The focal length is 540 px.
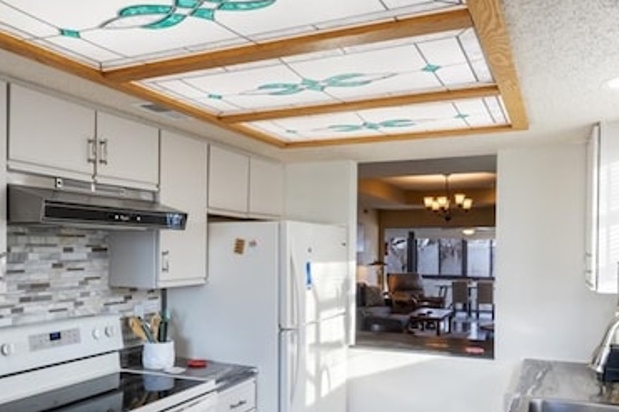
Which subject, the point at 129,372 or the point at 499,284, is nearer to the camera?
the point at 129,372

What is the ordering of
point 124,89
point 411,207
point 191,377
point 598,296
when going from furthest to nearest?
1. point 411,207
2. point 598,296
3. point 191,377
4. point 124,89

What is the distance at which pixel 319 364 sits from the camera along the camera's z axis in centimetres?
299

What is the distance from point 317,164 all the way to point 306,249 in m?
0.91

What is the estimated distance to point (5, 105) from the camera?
192 cm

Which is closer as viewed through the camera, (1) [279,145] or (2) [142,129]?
(2) [142,129]

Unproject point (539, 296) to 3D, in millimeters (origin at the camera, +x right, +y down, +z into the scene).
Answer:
(1317, 519, 3021)

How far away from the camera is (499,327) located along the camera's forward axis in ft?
10.1

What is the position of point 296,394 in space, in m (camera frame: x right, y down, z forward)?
(-0.07, 0.99, 2.73)

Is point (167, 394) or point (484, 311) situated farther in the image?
point (484, 311)

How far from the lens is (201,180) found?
2.82 meters

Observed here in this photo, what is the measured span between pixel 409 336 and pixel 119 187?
2.33 meters

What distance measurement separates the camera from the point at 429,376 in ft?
10.4

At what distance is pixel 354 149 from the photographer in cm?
320

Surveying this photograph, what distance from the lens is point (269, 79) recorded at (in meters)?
1.95

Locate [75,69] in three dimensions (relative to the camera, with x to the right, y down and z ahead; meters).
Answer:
(-0.77, -0.44, 1.84)

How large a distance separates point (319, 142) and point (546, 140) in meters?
1.22

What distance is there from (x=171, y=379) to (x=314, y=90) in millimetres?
1405

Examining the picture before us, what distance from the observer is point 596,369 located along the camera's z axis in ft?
7.30

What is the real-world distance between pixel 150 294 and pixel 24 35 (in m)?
1.68

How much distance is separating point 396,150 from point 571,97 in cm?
124

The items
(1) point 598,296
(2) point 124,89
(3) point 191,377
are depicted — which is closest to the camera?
(2) point 124,89

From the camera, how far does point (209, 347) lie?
2.84 metres
